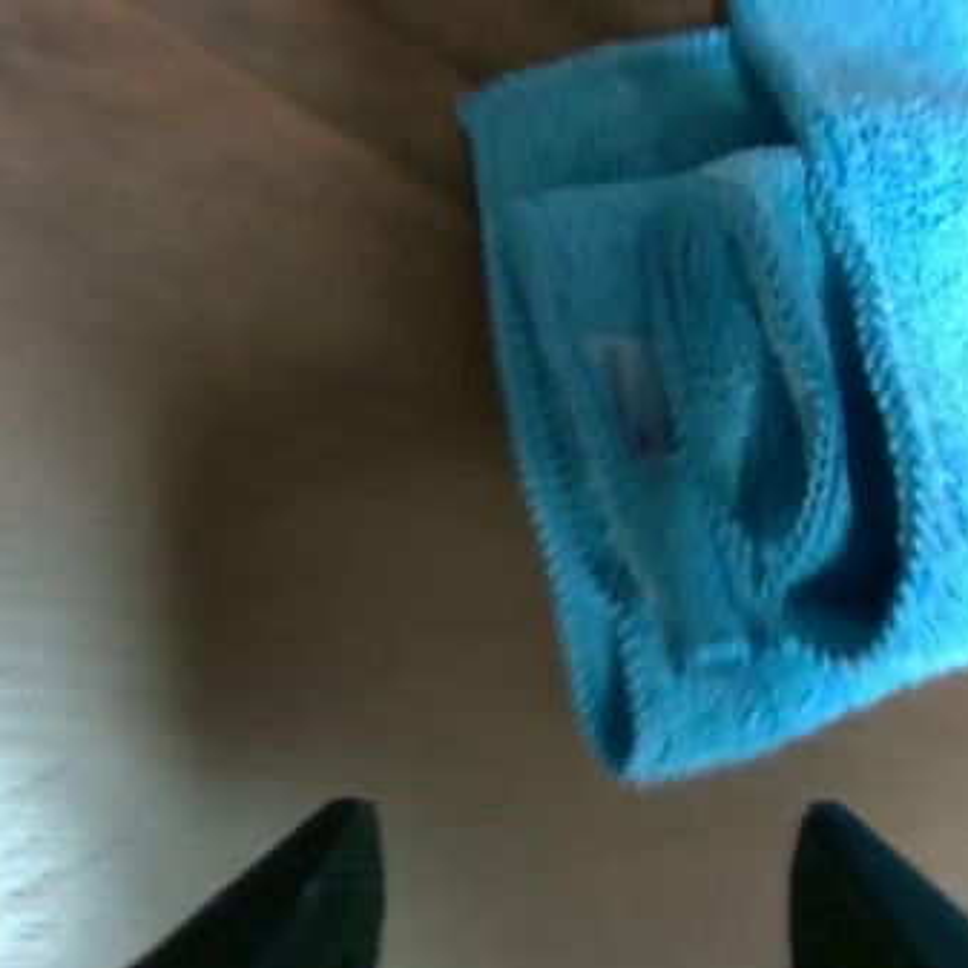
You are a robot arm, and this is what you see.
Which way should you move, and how far in each direction, so you point directly at the cloth at [906, 234]? Report lengths in millimeters.
=> The move is 47 millimeters to the right and 51 millimeters up.
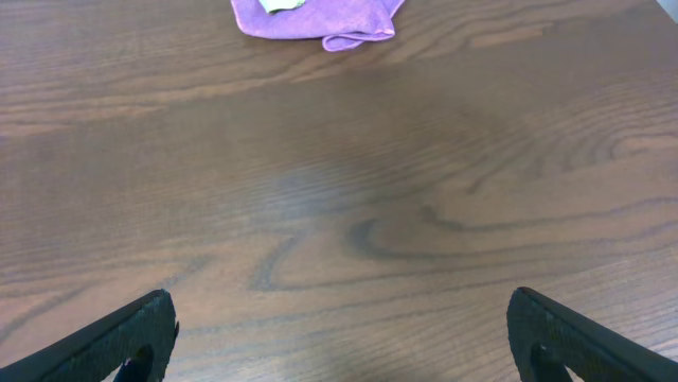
Which way should you move, and how far in each direction, so you point directly at the purple cloth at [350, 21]? Report lengths in millimeters.
=> The move is 13 millimeters to the right and 82 millimeters up.
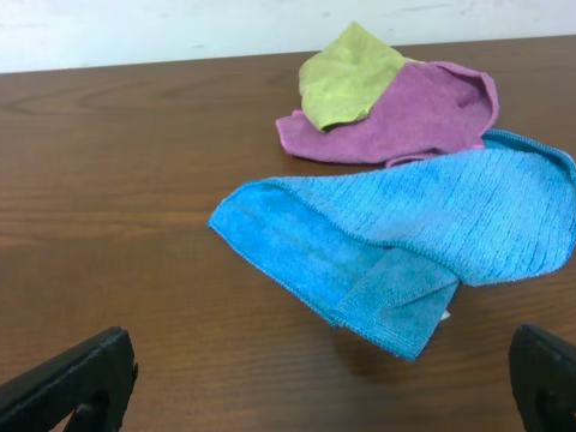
Which way should you move, and how far in each direction, so you point directly at the purple cloth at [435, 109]? Report lengths in millimeters.
=> The move is 103 millimeters to the right and 12 millimeters up.
